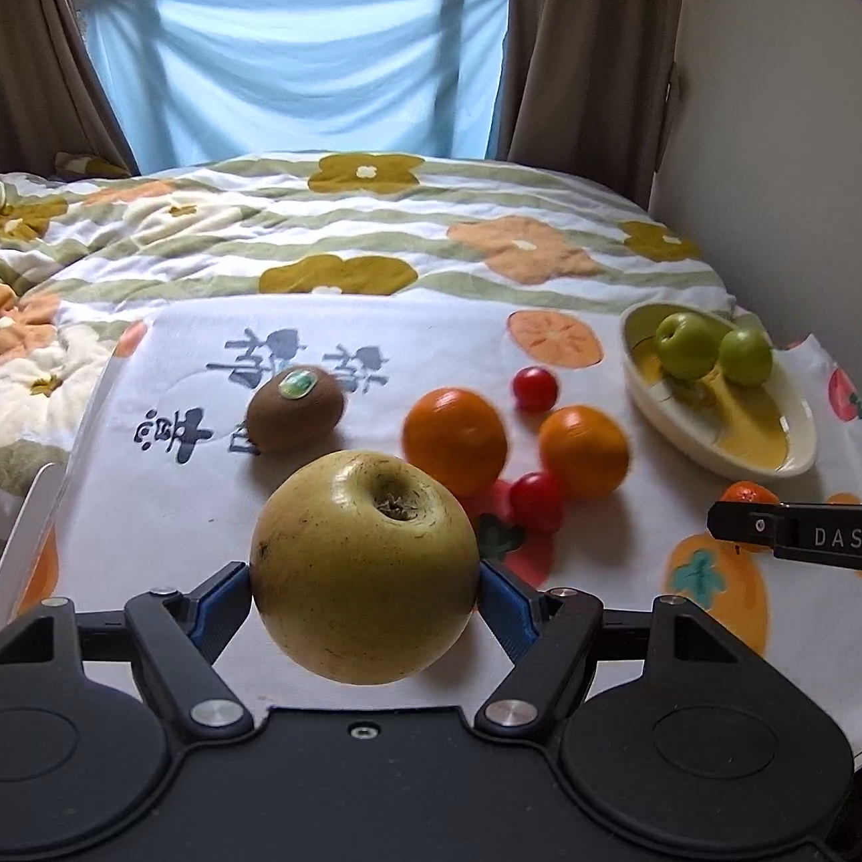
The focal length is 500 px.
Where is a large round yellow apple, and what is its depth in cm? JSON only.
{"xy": [363, 549], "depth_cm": 11.8}
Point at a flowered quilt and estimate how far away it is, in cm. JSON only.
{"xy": [18, 281], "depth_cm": 79.8}
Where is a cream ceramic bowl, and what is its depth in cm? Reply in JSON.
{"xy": [693, 435], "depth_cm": 27.1}
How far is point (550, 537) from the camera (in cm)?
26.6
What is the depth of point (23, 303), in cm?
77.9
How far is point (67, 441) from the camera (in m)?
0.543
